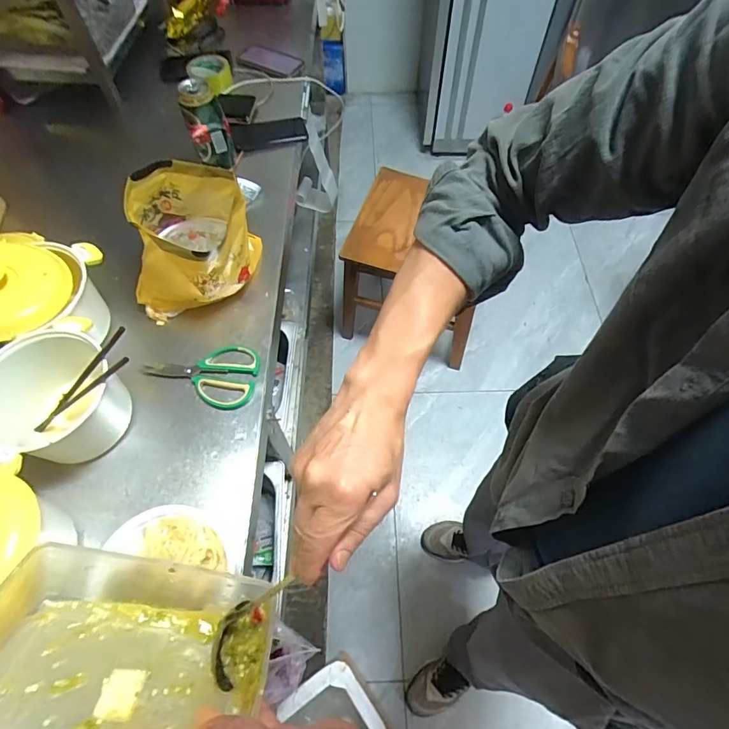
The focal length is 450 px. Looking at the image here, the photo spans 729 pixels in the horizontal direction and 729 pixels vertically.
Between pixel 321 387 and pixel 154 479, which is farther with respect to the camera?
pixel 321 387

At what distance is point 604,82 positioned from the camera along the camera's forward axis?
0.913ft

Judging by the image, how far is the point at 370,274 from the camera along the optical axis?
1.30m

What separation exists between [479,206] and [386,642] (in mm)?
1221

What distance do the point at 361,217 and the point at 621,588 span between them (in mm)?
1210

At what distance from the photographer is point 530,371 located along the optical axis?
1.61 metres

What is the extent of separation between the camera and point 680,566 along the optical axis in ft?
0.80

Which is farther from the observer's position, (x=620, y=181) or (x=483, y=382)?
(x=483, y=382)

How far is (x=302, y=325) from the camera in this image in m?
1.19

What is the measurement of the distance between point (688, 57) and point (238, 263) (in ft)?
2.08

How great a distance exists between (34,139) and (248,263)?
0.89 meters

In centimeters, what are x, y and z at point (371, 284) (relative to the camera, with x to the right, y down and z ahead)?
(2.2, -24.2, 136.8)

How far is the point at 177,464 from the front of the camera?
0.66 meters

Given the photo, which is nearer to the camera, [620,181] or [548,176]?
[620,181]

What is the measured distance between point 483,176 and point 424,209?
0.05m

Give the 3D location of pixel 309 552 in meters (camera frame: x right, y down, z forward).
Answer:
(-0.037, 0.126, 0.303)

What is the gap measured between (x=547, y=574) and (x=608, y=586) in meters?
0.05

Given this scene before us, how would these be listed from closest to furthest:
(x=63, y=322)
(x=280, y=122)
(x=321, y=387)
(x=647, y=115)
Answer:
1. (x=647, y=115)
2. (x=63, y=322)
3. (x=280, y=122)
4. (x=321, y=387)

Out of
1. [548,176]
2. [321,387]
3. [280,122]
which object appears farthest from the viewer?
[321,387]

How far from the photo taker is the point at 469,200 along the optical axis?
1.159ft

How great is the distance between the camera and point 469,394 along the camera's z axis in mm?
1540

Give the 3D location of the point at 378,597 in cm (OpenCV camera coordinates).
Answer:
(3.8, 64.6, 125.1)

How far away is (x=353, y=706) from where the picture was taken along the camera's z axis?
957mm
